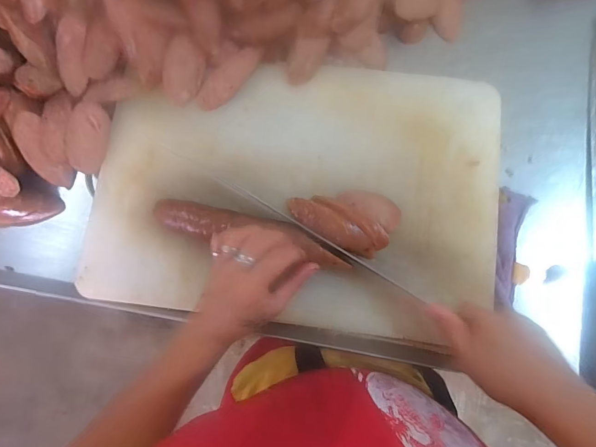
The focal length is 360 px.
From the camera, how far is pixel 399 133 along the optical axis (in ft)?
1.327

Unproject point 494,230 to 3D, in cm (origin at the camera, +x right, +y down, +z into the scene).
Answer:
(21.4, 0.7, 38.8)

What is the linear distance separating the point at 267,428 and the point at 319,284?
0.178m

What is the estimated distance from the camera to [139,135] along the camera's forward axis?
1.388 ft

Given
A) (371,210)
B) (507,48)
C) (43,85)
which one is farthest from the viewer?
(507,48)

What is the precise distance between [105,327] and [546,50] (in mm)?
1355

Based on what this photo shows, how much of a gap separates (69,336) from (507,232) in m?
1.361

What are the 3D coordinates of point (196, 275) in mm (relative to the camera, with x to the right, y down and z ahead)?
(-109, 56, 397)

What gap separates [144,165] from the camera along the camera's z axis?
41.9 cm

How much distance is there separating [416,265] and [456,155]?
0.131m

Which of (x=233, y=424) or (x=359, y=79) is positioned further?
(x=359, y=79)

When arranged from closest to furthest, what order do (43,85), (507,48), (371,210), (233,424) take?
1. (233,424)
2. (371,210)
3. (43,85)
4. (507,48)

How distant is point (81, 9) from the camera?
1.368 feet

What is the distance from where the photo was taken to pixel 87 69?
43.6cm

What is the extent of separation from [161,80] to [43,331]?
47.54 inches

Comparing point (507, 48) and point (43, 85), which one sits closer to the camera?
point (43, 85)

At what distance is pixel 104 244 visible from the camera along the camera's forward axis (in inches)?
15.94

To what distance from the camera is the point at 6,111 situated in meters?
0.411

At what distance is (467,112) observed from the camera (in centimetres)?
40.7

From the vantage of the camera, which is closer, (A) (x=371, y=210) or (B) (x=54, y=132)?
(A) (x=371, y=210)

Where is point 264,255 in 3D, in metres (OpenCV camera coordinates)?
(-0.029, 0.028, 0.321)

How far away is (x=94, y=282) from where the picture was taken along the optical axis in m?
0.403

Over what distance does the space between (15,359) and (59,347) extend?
0.158 metres
